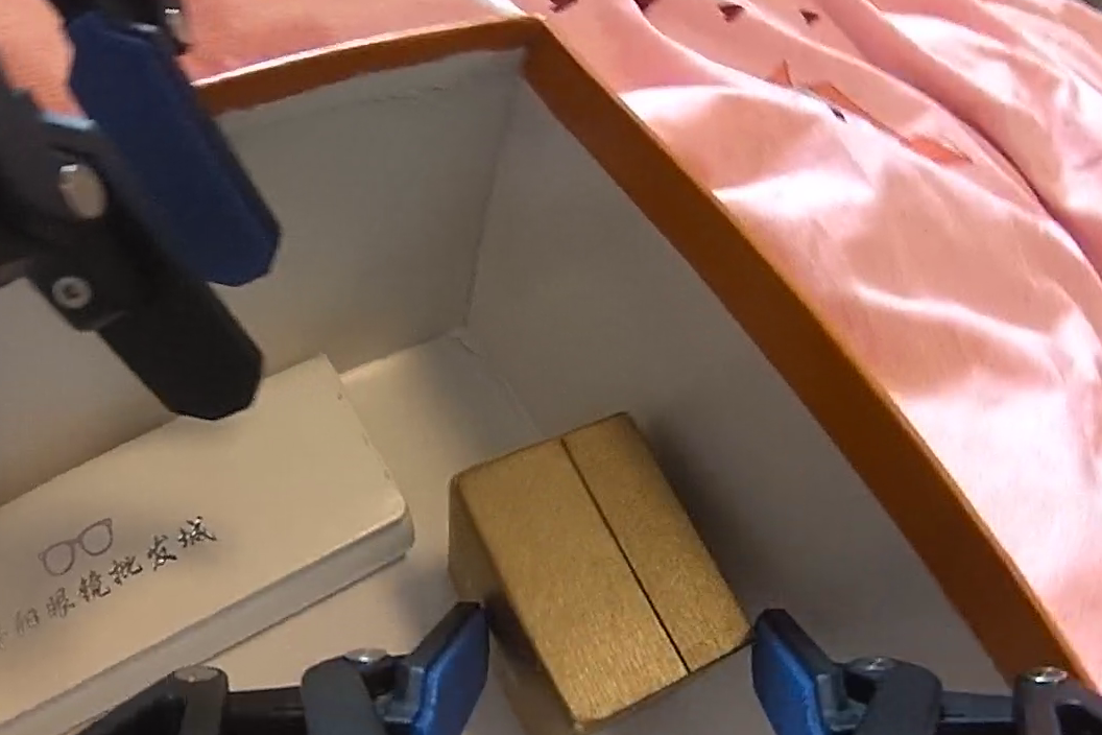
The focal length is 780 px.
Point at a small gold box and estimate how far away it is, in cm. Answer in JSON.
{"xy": [604, 595], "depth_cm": 13.9}
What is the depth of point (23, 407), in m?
0.146
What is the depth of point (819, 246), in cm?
26.0
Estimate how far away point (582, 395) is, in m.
0.199
